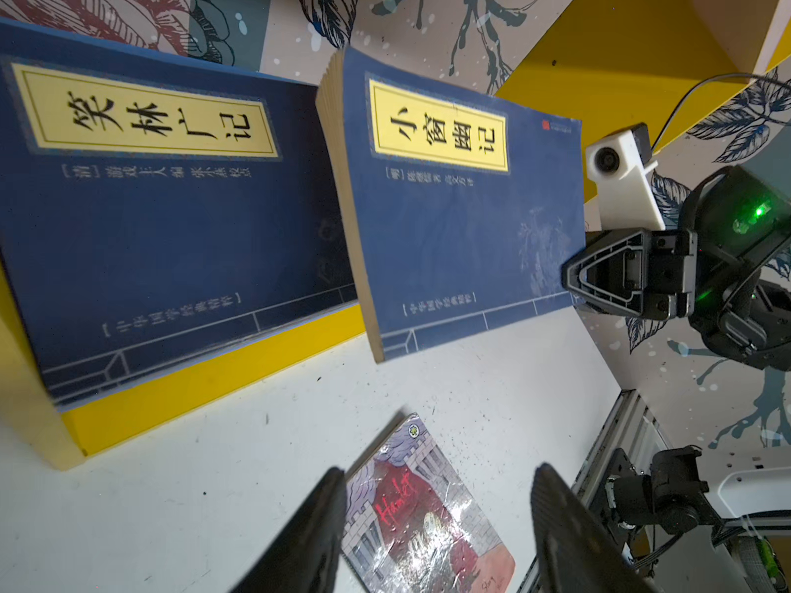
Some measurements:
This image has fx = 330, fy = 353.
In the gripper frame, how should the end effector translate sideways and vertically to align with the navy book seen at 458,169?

right: 0.5 inches; up: 2.4 inches

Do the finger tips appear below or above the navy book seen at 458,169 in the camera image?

below

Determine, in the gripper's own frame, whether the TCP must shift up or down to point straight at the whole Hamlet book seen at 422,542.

down

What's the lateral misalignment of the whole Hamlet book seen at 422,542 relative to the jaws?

left: 0.5 inches

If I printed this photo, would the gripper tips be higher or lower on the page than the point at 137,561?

higher

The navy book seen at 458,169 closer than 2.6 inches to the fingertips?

nope

